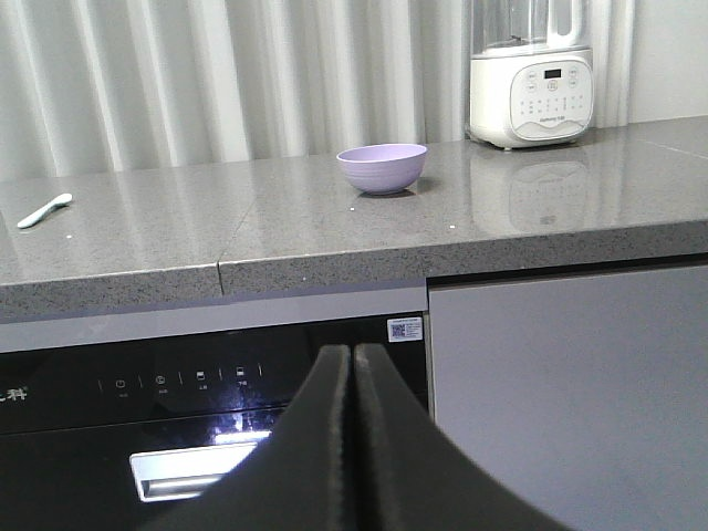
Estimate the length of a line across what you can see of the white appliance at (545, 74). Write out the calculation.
Actual size ≈ 21.6 cm
Edges: (470, 74), (592, 74)
Size in pixels = 592 - 470 = 122 px
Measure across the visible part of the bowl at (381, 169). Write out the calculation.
Actual size ≈ 11.6 cm
Edges: (341, 169), (422, 169)
Size in pixels = 422 - 341 = 81 px
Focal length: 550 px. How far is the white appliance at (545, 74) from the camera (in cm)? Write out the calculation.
Distance from the camera = focal length × actual size / size in pixels = 550 × 21.6 / 122 = 97.4 cm
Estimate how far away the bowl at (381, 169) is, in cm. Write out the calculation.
Distance from the camera = focal length × actual size / size in pixels = 550 × 11.6 / 81 = 78.8 cm
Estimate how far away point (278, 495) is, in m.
0.065
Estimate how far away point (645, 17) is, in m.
1.132
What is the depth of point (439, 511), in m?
0.062
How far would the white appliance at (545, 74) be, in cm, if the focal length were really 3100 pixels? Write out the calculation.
Distance from the camera = focal length × actual size / size in pixels = 3100 × 21.6 / 122 = 548.9 cm
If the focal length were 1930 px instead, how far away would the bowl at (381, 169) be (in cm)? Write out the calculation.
Distance from the camera = focal length × actual size / size in pixels = 1930 × 11.6 / 81 = 276.4 cm
